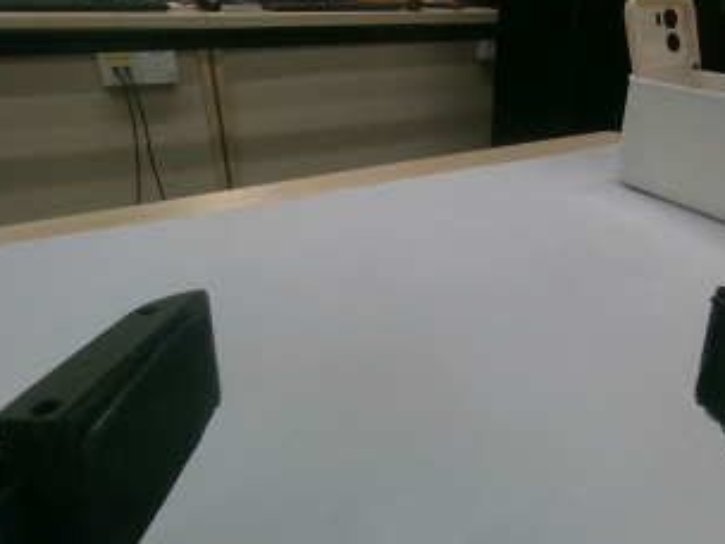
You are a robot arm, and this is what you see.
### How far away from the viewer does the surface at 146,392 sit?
7.3 centimetres

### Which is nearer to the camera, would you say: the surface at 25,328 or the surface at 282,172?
The surface at 25,328

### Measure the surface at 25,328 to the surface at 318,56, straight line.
137.3 centimetres

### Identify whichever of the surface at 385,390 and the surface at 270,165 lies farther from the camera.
The surface at 270,165

